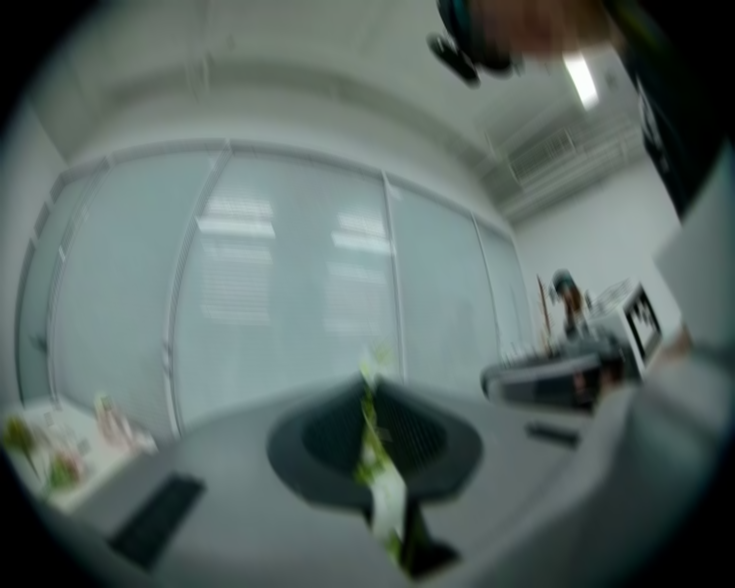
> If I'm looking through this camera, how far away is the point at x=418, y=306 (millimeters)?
1000
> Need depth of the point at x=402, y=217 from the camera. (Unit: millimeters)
1134
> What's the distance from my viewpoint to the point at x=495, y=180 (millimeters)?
1883
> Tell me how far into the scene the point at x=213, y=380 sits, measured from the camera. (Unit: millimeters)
531
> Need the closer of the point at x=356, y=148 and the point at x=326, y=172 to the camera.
point at x=326, y=172
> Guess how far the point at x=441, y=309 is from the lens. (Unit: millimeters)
1071
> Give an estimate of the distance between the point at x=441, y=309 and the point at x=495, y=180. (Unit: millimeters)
2347
